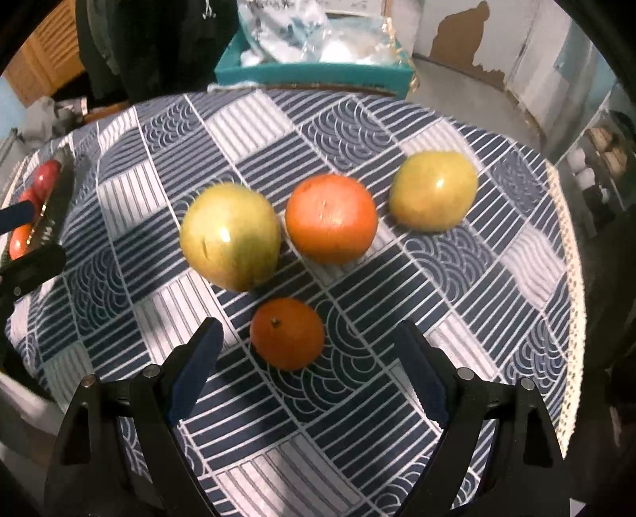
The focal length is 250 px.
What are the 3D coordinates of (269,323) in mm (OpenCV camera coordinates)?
(-21, 37, 133)

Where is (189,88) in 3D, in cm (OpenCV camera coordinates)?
(-35.3, -50.7, 54.3)

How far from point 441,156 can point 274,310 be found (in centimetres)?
16.1

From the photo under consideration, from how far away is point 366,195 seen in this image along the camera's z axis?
15.0cm

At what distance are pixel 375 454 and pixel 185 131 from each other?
1.159 feet

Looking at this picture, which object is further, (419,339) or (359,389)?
(359,389)

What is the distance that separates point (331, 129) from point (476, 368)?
253mm

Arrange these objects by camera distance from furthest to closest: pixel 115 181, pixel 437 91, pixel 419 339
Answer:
pixel 437 91
pixel 115 181
pixel 419 339

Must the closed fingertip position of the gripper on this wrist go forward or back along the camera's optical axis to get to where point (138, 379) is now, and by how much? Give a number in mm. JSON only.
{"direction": "back", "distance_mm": 67}

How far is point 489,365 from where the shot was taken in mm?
145

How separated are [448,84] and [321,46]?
1055mm

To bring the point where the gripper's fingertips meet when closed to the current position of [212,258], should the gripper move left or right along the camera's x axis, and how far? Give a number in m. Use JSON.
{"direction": "left", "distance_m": 0.055}

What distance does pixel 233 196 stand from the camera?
0.462ft

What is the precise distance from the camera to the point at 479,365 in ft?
0.483

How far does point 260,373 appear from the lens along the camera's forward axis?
6.09 inches

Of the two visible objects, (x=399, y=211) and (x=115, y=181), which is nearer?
(x=399, y=211)

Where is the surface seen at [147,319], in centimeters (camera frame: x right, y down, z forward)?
(-13.2, 5.2, 16.7)

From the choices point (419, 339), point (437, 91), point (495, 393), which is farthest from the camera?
point (437, 91)

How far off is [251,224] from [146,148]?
0.206 m

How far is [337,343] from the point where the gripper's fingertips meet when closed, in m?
0.047

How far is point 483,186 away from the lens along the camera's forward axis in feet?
0.658

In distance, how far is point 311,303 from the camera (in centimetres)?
17.6

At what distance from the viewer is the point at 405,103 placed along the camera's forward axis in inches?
8.58

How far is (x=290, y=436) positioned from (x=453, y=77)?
5.351 feet

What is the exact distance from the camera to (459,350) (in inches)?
6.09

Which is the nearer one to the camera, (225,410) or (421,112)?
(225,410)

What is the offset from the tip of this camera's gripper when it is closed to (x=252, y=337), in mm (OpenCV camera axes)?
(-33, 11, 8)
